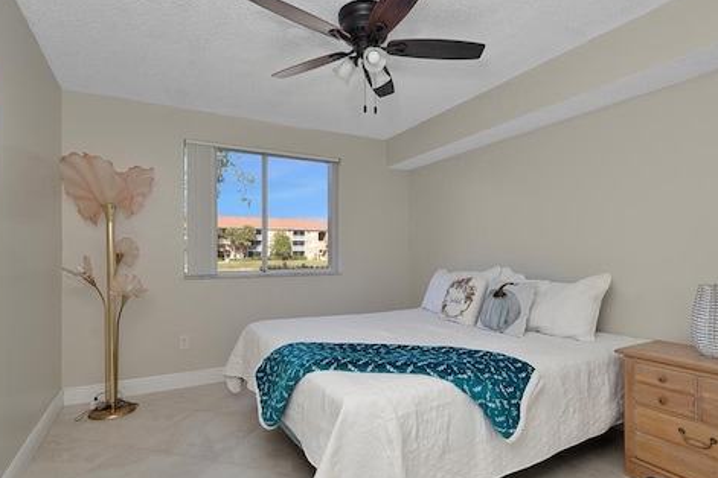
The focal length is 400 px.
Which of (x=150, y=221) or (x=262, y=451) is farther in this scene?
(x=150, y=221)

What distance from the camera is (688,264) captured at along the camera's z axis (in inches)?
90.6

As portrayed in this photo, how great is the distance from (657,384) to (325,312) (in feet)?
9.76

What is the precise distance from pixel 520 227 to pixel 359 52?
2.07 metres

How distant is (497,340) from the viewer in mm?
2432

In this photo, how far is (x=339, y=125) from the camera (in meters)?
4.12

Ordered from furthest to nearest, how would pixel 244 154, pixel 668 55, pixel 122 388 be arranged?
pixel 244 154 → pixel 122 388 → pixel 668 55

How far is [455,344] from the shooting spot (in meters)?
2.35

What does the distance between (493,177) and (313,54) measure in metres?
1.96

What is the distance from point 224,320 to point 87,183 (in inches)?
62.0

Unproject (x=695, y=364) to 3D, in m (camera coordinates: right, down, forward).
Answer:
(1.59, 0.59, 1.80)

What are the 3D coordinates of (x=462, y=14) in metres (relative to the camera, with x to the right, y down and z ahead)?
(0.57, -1.21, 2.21)

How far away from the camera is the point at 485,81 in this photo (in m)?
3.04

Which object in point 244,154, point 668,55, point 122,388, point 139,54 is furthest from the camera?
point 244,154

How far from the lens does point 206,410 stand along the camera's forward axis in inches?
118

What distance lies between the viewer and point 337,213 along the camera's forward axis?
14.3 ft

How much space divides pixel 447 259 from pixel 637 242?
1.86m

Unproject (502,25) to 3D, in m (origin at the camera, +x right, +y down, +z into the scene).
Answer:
(0.82, -1.22, 2.31)

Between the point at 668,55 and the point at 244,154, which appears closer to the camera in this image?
the point at 668,55

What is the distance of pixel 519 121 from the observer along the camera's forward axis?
9.91 ft

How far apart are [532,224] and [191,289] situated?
3044 millimetres

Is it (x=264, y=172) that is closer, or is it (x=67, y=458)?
(x=67, y=458)

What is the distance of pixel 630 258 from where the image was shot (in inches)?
102
